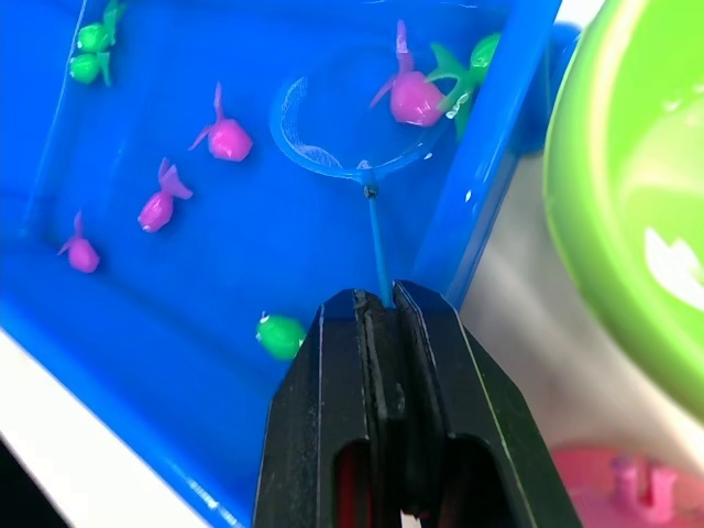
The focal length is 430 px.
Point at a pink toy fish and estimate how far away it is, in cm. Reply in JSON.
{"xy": [157, 211], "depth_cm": 21.7}
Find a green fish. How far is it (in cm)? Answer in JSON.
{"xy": [279, 334], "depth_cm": 17.6}
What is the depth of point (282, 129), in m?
0.19
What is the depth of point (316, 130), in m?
0.19
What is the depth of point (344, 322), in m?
0.07
